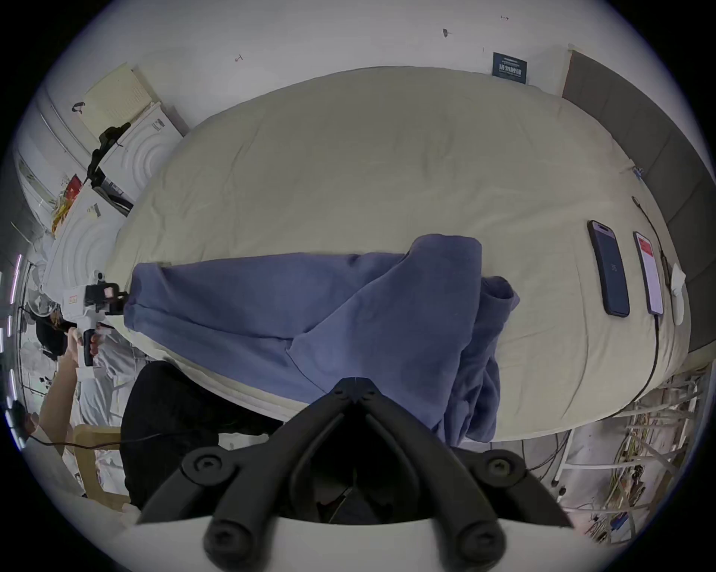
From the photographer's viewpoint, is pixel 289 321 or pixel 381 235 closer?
pixel 289 321

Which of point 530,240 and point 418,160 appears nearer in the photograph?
point 530,240

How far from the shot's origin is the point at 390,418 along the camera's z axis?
6.8 centimetres

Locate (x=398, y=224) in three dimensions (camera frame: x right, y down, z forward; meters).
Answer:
(0.047, -0.074, 0.241)

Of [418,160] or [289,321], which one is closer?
[289,321]

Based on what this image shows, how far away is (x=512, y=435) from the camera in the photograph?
138mm

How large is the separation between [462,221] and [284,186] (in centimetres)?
27.1

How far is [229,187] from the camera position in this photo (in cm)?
34.7

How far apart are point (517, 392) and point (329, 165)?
39.2 centimetres

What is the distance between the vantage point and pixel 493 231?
0.705ft

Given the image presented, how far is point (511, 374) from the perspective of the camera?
16.1cm

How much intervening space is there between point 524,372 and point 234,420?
49.2 centimetres

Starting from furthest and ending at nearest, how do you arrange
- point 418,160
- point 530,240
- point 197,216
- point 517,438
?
point 197,216
point 418,160
point 530,240
point 517,438

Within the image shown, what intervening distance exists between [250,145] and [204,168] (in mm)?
165

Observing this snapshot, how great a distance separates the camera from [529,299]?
0.18 m

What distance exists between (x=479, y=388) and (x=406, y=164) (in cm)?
29.7

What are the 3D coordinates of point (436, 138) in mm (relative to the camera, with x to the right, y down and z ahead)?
(134, -252, 288)

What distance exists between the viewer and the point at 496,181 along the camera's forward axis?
23.7 cm

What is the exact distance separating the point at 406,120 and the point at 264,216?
32.1cm

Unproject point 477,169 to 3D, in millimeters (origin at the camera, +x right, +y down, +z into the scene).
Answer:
(177, -173, 250)

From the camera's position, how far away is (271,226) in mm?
279

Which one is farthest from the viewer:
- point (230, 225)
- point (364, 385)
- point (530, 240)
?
point (230, 225)

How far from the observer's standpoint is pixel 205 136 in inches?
23.28
